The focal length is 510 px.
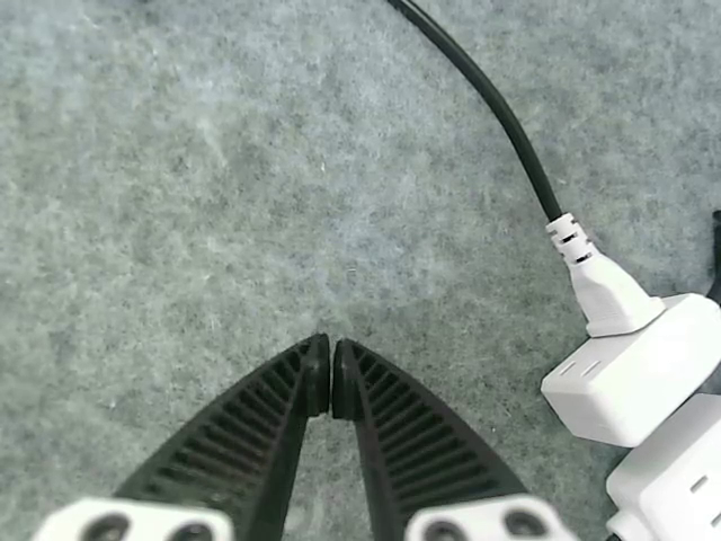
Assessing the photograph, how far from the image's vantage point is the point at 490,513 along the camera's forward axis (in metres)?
0.072

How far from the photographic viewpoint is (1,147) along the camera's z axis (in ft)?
0.458

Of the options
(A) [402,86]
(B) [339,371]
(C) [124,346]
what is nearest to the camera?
(B) [339,371]

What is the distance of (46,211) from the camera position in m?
0.140

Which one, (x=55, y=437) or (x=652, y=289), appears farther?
(x=652, y=289)

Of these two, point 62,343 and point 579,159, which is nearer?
point 62,343

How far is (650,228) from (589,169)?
0.098 ft

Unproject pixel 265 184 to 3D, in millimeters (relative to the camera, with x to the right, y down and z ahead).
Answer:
(-32, -26, 153)

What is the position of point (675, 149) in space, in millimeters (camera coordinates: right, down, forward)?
(109, -44, 184)

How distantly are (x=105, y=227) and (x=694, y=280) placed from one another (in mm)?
192

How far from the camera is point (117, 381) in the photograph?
140 millimetres

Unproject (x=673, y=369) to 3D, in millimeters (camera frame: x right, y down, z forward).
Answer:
(83, 27, 141)

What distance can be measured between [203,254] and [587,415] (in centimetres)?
11.9

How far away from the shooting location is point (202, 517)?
0.070m

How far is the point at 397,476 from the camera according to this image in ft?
0.274

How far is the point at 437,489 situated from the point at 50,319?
0.115m

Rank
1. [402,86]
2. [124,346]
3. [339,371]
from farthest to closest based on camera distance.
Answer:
1. [402,86]
2. [124,346]
3. [339,371]

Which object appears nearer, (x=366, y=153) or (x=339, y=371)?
(x=339, y=371)

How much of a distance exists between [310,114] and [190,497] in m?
0.116

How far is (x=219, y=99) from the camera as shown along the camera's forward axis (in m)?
0.153

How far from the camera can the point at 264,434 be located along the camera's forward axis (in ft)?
0.313

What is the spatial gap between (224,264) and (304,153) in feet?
0.136

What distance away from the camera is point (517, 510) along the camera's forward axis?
73 mm
